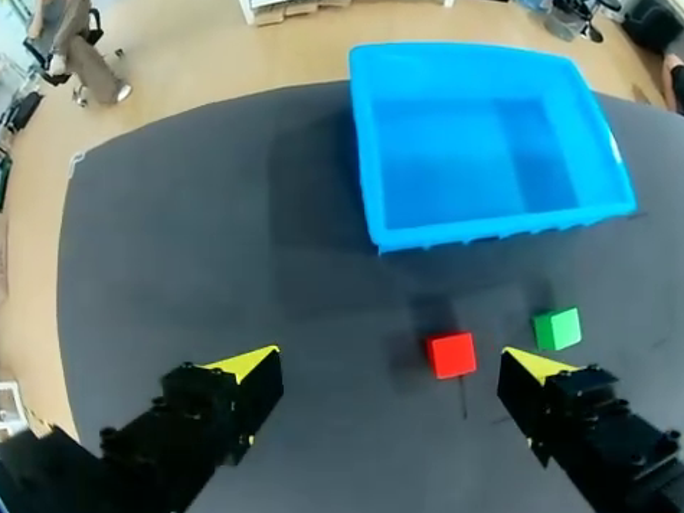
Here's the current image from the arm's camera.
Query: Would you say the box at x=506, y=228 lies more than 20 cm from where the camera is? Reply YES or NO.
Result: NO
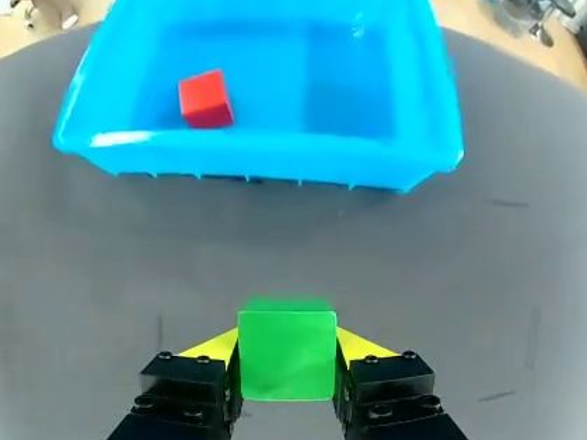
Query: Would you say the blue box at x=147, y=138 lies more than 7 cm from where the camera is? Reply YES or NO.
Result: YES
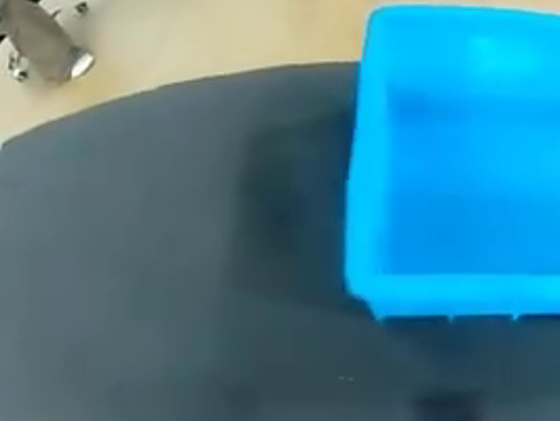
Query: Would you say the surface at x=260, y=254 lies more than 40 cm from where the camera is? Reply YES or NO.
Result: NO
